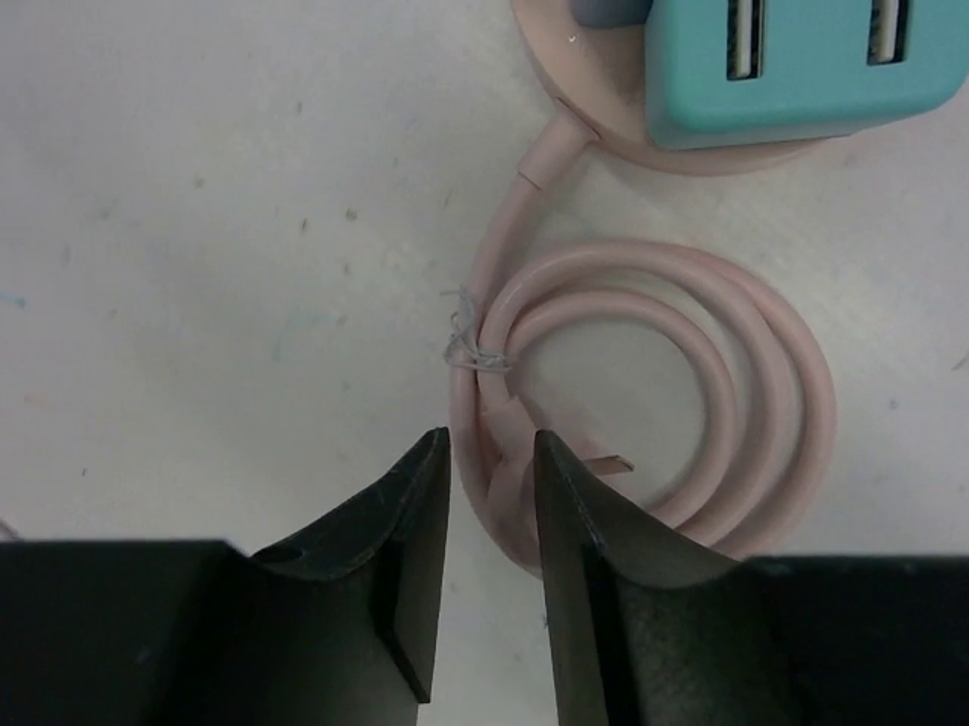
L/R of the teal plug seen at (803, 68) w.r.t. gripper	right
the teal plug seen at (803, 68) along-axis offset from the gripper tips	0.5 cm
